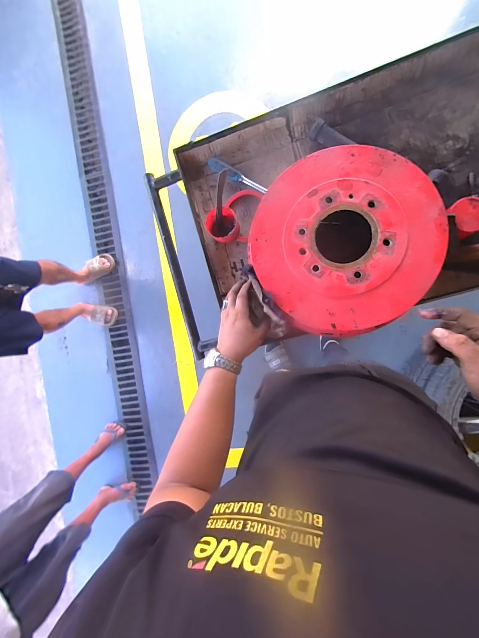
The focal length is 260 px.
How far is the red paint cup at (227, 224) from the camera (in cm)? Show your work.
Edge pixels: (224, 206), (224, 244)
Actual span: about 8.2 cm
Span in the image = 244 - 206 = 38 px
Depth = focal length * actual span / span in the image = 260 * 8.2 / 38 = 56.1 cm
